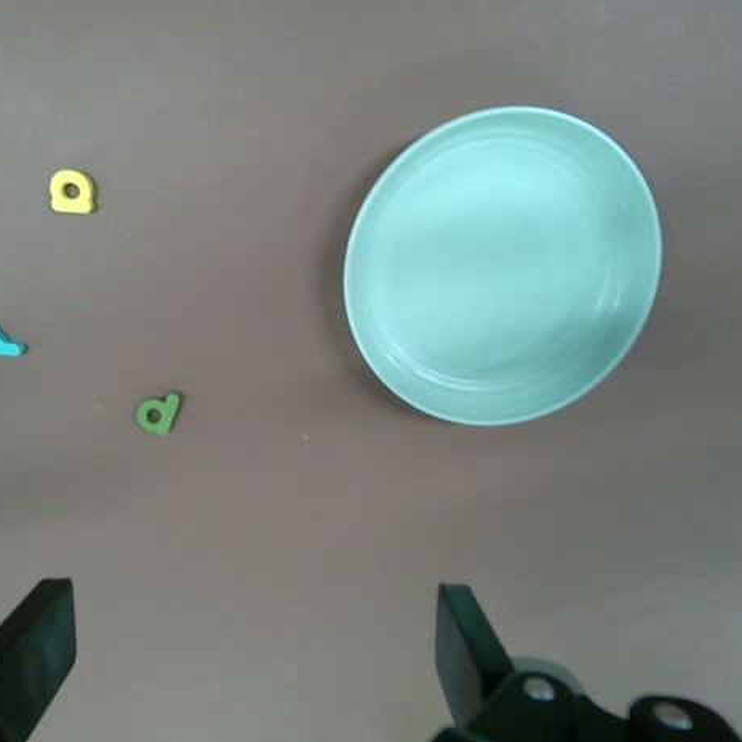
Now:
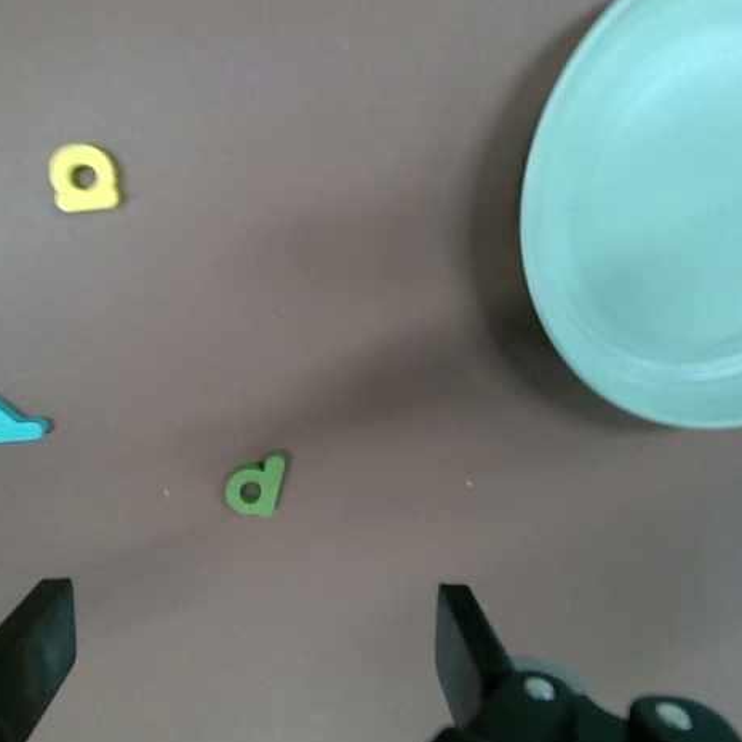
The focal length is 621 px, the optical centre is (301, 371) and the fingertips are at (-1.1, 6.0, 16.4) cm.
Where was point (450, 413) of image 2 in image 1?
[297, 385]
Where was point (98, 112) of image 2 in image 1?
[87, 152]
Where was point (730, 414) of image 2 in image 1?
[485, 417]
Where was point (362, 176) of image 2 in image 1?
[255, 219]
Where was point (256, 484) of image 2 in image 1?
[158, 411]
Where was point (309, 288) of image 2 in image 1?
[211, 286]
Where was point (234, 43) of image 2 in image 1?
[181, 122]
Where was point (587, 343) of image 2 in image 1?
[388, 360]
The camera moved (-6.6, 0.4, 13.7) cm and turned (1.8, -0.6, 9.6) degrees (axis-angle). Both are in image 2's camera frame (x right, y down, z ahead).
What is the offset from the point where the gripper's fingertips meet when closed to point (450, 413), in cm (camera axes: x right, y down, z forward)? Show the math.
Same point in image 1: (297, 385)
Lens distortion: small
Corrected for the turn = (297, 385) rotated by (-1.8, 0.6, -9.6) degrees = (307, 404)
Parallax in x = 307 - 450 = -143 px
Pixels from centre = 307 - 301 = 6 px
Depth = (focal length * move right - pixels from centre * move ahead) / parallax = (621 * (-6.6) - 6 * 13.7) / (-143) = (-4098.6 - 82.2) / (-143) = -4180.8 / (-143) = 29.2 cm
Right of the camera = (x - centre x) * depth / focal length = (450 - 301) * 29.2 / 621 = 7.0 cm
Down from the camera = (y - centre y) * depth / focal length = (413 - 371) * 29.2 / 621 = 2.0 cm
Offset = (right, down, depth) - fingertips = (7.0, 2.0, 29.2) - (-1.1, 6.0, 16.4) = (8.1, -4.0, 12.8) cm
Between the fingers? no
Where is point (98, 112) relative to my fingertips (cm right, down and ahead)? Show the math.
Same point in image 1: (87, 152)
Lens distortion: small
Corrected for the turn = (87, 152) rotated by (-1.8, 0.6, -9.6) degrees = (65, 212)
Parallax in y = 212 - 112 = 100 px
Pixels from centre = 212 - 371 = -159 px
Depth = (focal length * move down - pixels from centre * move ahead) / parallax = (621 * 0.4 - (-159) * 13.7) / 100 = (248.4 - (-2178.3)) / 100 = 2426.7 / 100 = 24.3 cm
Right of the camera = (x - centre x) * depth / focal length = (98 - 301) * 24.3 / 621 = -7.9 cm
Down from the camera = (y - centre y) * depth / focal length = (112 - 371) * 24.3 / 621 = -10.1 cm
Offset = (right, down, depth) - fingertips = (-7.9, -10.1, 24.3) - (-1.1, 6.0, 16.4) = (-6.8, -16.1, 7.9) cm
Between the fingers? no
